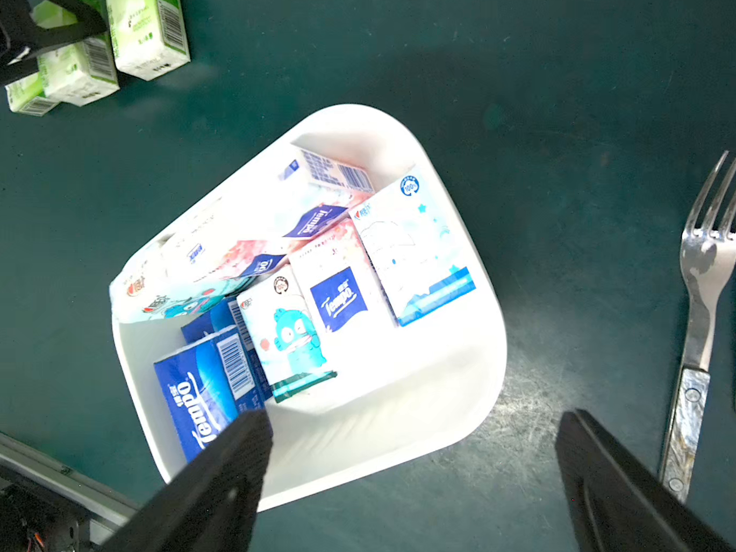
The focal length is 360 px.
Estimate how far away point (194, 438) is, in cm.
23.1
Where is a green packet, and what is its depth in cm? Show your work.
Location: (144, 9)
Edge pixels: (109, 21), (181, 8)
Size in pixels = √((181 − 109)² + (21 − 8)²) = 73 px
True size ≈ 5.7 cm
Distance from the camera = focal length × true size ÷ size in pixels = 360 × 5.7 ÷ 73 = 28.1 cm
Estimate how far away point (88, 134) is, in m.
0.349
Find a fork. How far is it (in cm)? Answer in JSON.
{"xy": [711, 242], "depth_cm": 18.8}
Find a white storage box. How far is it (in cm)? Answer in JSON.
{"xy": [417, 415], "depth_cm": 20.7}
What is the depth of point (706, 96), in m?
0.189
